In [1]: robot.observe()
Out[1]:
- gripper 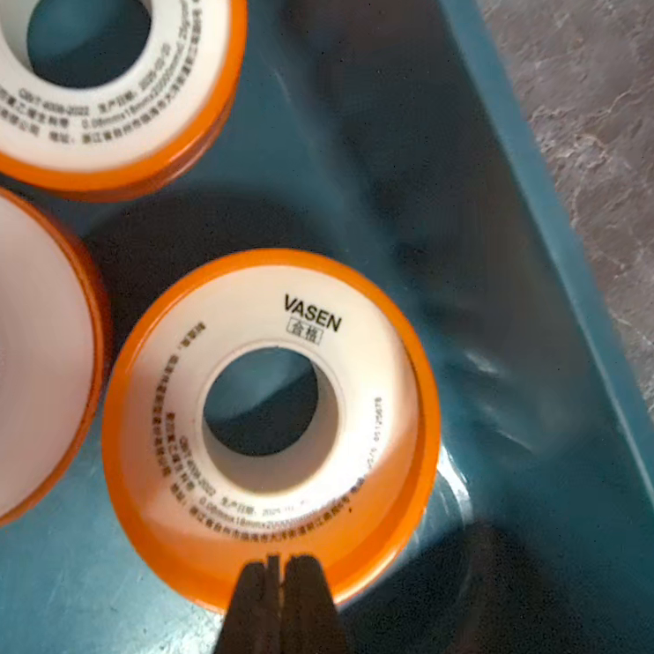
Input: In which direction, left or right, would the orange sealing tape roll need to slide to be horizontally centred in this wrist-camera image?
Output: right
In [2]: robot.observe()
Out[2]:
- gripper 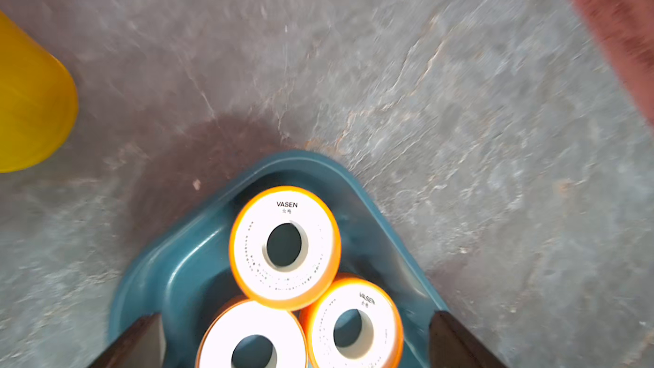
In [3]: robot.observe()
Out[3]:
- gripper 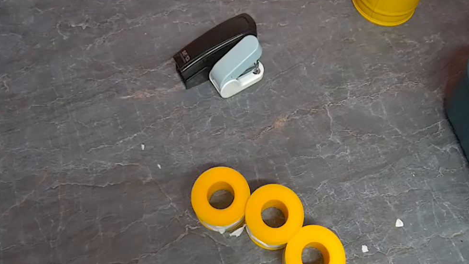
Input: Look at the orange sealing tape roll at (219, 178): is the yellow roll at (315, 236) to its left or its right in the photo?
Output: right
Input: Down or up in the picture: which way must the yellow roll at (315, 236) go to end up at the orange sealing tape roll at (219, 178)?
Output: up
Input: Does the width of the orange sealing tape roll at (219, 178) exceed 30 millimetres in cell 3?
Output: yes
